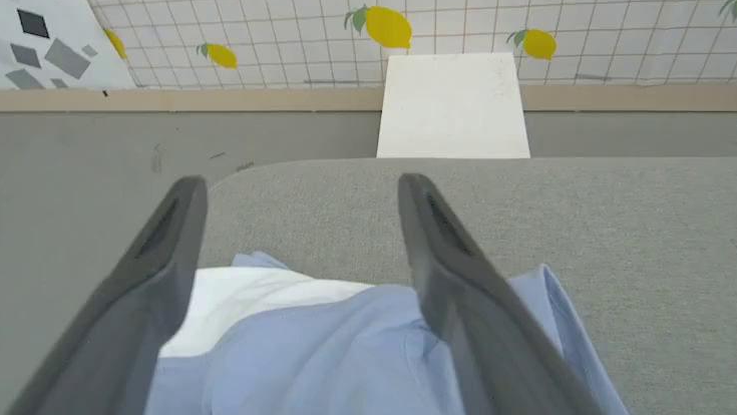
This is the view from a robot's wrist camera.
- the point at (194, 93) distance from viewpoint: 40 inches.
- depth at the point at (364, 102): 39 inches.
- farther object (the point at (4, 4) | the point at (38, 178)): The point at (38, 178).
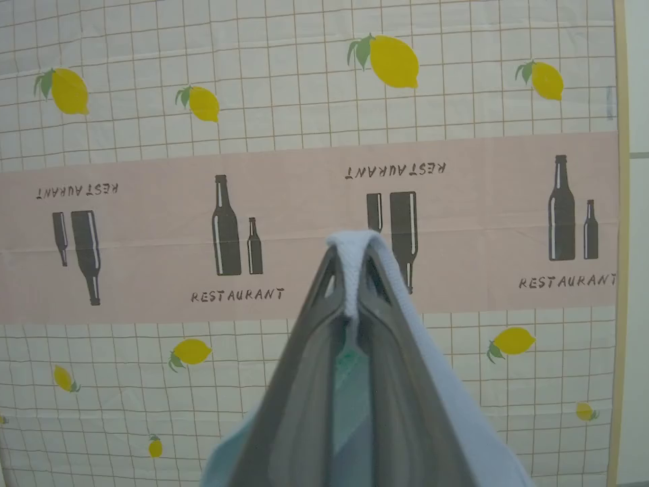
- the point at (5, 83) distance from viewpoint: 23 inches.
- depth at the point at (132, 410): 26 inches.
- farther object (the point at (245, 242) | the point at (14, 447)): The point at (14, 447).
